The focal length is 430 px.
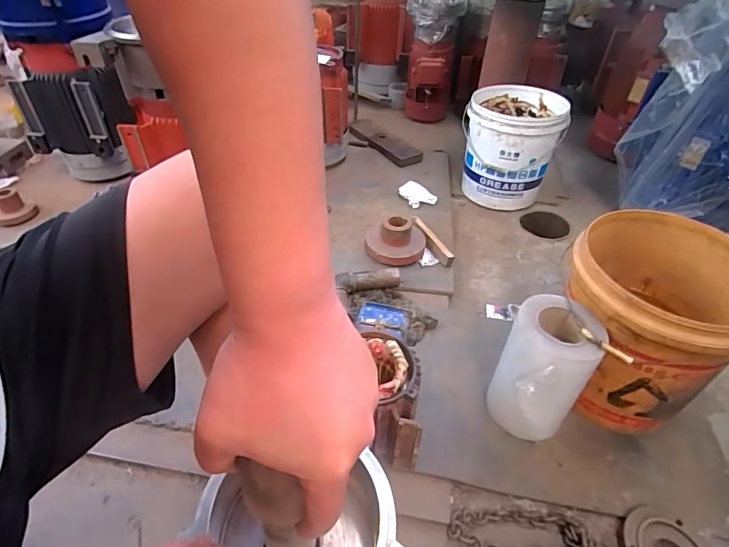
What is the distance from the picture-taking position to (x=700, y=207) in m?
1.09

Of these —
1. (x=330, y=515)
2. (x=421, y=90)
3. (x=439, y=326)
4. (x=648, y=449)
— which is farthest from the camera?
(x=421, y=90)

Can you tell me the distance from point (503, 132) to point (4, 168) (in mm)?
1753

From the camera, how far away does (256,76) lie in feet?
0.65

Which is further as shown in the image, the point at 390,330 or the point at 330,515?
the point at 390,330

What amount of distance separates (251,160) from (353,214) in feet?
3.74

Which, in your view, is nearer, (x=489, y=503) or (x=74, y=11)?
(x=489, y=503)

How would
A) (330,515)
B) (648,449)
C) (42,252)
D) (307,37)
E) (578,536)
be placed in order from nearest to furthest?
(307,37)
(330,515)
(42,252)
(578,536)
(648,449)

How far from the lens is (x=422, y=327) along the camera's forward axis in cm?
100.9

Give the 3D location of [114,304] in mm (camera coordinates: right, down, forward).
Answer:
(-244, 28, 413)

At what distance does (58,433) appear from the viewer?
39.7 cm

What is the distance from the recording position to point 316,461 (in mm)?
239

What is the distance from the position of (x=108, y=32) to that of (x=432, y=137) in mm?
1157

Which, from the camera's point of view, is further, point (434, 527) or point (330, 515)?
point (434, 527)

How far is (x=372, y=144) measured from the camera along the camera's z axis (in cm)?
166.8

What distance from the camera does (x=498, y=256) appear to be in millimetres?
1234

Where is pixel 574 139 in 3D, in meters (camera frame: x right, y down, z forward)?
(0.883, -0.575, 1.818)

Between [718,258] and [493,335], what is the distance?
43.9cm

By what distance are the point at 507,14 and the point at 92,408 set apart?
4.723 ft

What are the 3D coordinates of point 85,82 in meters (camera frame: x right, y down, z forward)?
(-0.864, -0.593, 1.244)

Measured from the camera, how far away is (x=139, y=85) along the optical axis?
1047 millimetres

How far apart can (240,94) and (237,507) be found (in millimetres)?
372

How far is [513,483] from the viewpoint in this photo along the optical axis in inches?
31.65
